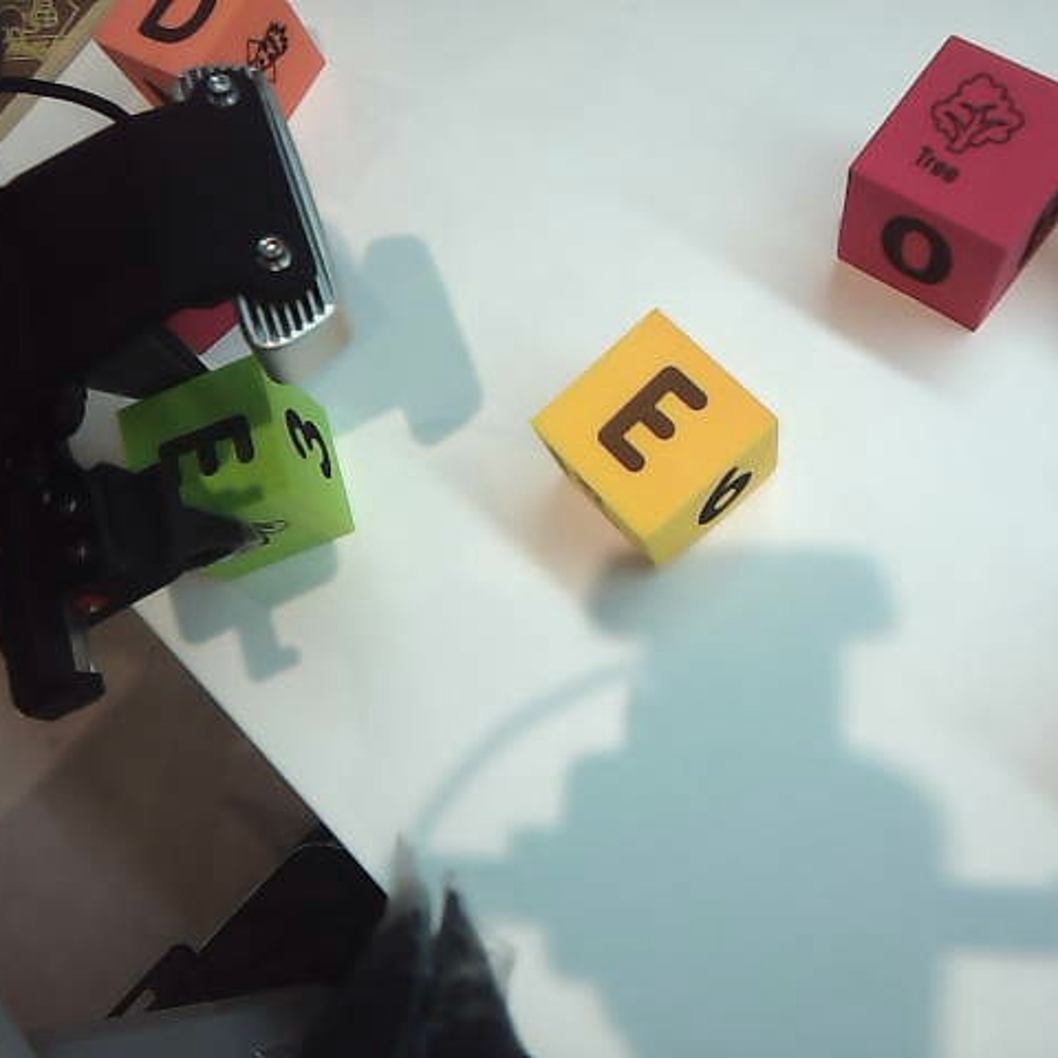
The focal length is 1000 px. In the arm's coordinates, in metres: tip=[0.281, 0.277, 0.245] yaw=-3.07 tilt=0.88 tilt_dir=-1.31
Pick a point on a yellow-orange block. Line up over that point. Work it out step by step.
Yellow-orange block: at (657, 430)
Where the gripper would land: (664, 868)
Error right in the picture: about 0.006 m
Error up in the picture: about 0.118 m
Picture right, in the arm's axes = (cos(yaw), sin(yaw)) = (cos(-3.07), sin(-3.07)) = (-0.997, -0.072)
Picture up, in the arm's axes = (-sin(yaw), cos(yaw)) = (0.072, -0.997)
Move = error right * picture right + error up * picture up = 0.006 * (-0.997, -0.072) + 0.118 * (0.072, -0.997) = (0.003, -0.118) m
Goal = tip + move = (0.281, 0.277) + (0.003, -0.118) = (0.284, 0.159) m
Distance to move = sqrt(0.003^2 + (-0.118)^2) = 0.118 m
Lined up before the move (within 0.02 m)? 0.118 >= 0.02, so no
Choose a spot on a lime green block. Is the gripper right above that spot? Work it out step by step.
Lime green block: at (245, 439)
Where the gripper would land: (664, 868)
Error right in the picture: about -0.120 m
Error up in the picture: about 0.123 m
Picture right, in the arm's axes = (cos(yaw), sin(yaw)) = (cos(-3.07), sin(-3.07)) = (-0.997, -0.072)
Picture up, in the arm's axes = (-sin(yaw), cos(yaw)) = (0.072, -0.997)
Move = error right * picture right + error up * picture up = -0.120 * (-0.997, -0.072) + 0.123 * (0.072, -0.997) = (0.128, -0.114) m
Goal = tip + move = (0.281, 0.277) + (0.128, -0.114) = (0.409, 0.163) m
Distance to move = sqrt(0.128^2 + (-0.114)^2) = 0.171 m
Lined up (within 0.02 m)? 0.171 >= 0.02, so no
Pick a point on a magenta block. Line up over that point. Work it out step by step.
Magenta block: at (970, 170)
Where the gripper would land: (664, 868)
Error right in the picture: about 0.094 m
Error up in the picture: about 0.187 m
Picture right, in the arm's axes = (cos(yaw), sin(yaw)) = (cos(-3.07), sin(-3.07)) = (-0.997, -0.072)
Picture up, in the arm's axes = (-sin(yaw), cos(yaw)) = (0.072, -0.997)
Move = error right * picture right + error up * picture up = 0.094 * (-0.997, -0.072) + 0.187 * (0.072, -0.997) = (-0.080, -0.193) m
Goal = tip + move = (0.281, 0.277) + (-0.080, -0.193) = (0.201, 0.084) m
Distance to move = sqrt((-0.080)^2 + (-0.193)^2) = 0.209 m
Lined up before the move (within 0.02 m)? 0.209 >= 0.02, so no
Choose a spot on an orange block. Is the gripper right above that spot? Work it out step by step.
Orange block: at (153, 38)
Where the gripper would land: (664, 868)
Error right in the picture: about -0.170 m
Error up in the picture: about 0.279 m
Picture right, in the arm's axes = (cos(yaw), sin(yaw)) = (cos(-3.07), sin(-3.07)) = (-0.997, -0.072)
Picture up, in the arm's axes = (-sin(yaw), cos(yaw)) = (0.072, -0.997)
Move = error right * picture right + error up * picture up = -0.170 * (-0.997, -0.072) + 0.279 * (0.072, -0.997) = (0.190, -0.266) m
Goal = tip + move = (0.281, 0.277) + (0.190, -0.266) = (0.471, 0.011) m
Distance to move = sqrt(0.190^2 + (-0.266)^2) = 0.327 m
Lined up (within 0.02 m)? 0.327 >= 0.02, so no
